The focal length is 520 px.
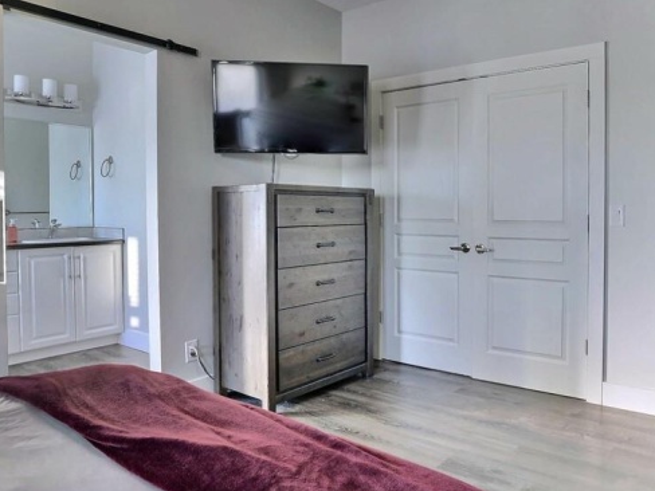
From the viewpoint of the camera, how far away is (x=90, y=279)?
4487 mm

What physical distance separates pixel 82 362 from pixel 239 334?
177 centimetres

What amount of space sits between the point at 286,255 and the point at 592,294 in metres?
1.79

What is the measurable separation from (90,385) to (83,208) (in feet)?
12.5

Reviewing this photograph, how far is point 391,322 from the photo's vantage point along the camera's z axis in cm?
390

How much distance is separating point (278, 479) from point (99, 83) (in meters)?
4.74

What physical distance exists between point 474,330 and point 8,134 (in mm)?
4037

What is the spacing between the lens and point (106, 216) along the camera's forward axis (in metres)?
4.89

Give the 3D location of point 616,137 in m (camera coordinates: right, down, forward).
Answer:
(1.65, -0.61, 2.70)

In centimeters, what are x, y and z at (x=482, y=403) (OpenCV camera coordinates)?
(92, 93, 297)

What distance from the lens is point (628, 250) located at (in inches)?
106

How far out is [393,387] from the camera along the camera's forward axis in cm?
335

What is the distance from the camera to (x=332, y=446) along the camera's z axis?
1089 mm

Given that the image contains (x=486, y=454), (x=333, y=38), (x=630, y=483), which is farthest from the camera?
(x=333, y=38)

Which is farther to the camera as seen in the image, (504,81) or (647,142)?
(504,81)

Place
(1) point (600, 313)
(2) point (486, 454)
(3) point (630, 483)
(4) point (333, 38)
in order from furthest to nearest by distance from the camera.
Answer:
(4) point (333, 38) > (1) point (600, 313) > (2) point (486, 454) > (3) point (630, 483)

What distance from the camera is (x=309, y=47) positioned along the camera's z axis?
383 cm

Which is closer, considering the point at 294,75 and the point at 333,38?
the point at 294,75

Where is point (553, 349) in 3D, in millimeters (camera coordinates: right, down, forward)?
(1388, 640, 3015)

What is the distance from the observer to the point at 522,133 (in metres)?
3.08

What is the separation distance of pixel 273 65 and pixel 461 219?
1.55 metres

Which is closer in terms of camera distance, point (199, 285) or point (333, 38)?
point (199, 285)

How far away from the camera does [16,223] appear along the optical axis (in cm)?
477
